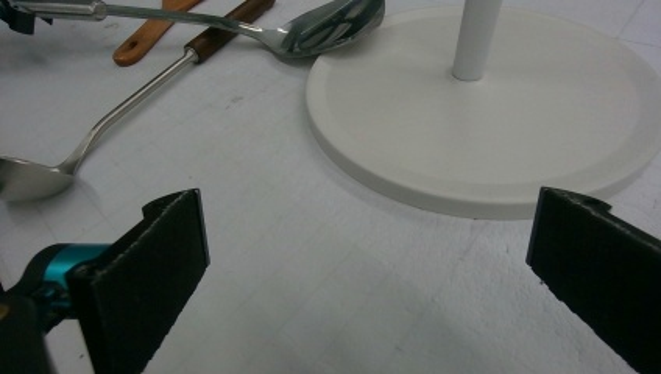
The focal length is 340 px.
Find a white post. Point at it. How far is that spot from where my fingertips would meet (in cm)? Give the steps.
Where the fingertips would meet: at (357, 206), depth ≈ 11.2 cm
White post: at (477, 42), depth ≈ 19.2 cm
Forward = object depth - fingertip depth = 19.2 - 11.2 = 8.0 cm
Right of the fingertips ≈ 7.5 cm
Down from the fingertips ≈ -8.8 cm
Straight-line distance = √(forward² + right² + down²) = √(8.0² + 7.5² + (-8.8)²) = 14.1 cm
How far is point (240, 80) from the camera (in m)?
0.262
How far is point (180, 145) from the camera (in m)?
0.218
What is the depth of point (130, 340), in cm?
6.0
